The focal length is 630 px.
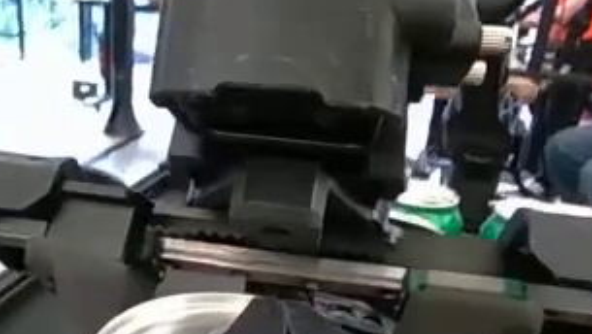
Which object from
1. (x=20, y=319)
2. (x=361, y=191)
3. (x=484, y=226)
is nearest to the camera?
(x=361, y=191)

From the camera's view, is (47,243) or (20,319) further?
(20,319)

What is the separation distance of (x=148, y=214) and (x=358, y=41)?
82 millimetres

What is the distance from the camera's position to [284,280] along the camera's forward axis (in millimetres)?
161

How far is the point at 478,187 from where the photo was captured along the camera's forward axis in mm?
718

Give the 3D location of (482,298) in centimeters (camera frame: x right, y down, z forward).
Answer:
(4.4, 3.1, 15.3)

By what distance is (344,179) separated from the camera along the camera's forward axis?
0.155 m

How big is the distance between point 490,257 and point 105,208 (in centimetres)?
10.4

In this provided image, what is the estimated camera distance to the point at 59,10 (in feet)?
15.010

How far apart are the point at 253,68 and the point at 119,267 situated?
2.77 inches

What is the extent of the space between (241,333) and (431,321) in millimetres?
82

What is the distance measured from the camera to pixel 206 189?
0.537ft

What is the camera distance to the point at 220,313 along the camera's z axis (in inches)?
5.56

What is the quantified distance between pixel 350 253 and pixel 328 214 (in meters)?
0.011

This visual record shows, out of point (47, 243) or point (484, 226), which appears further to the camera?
point (484, 226)

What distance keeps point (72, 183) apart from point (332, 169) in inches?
2.99

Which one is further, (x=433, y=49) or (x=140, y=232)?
(x=140, y=232)

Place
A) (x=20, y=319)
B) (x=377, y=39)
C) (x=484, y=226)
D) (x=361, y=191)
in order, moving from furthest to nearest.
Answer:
(x=484, y=226), (x=20, y=319), (x=361, y=191), (x=377, y=39)

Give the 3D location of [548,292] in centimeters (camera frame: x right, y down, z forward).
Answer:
(6.0, 3.0, 15.6)

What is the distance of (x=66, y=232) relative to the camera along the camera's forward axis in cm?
16.6

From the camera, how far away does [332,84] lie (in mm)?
123

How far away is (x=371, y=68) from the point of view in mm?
123

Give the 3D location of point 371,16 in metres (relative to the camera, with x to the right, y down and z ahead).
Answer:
(0.014, -0.028, 0.126)
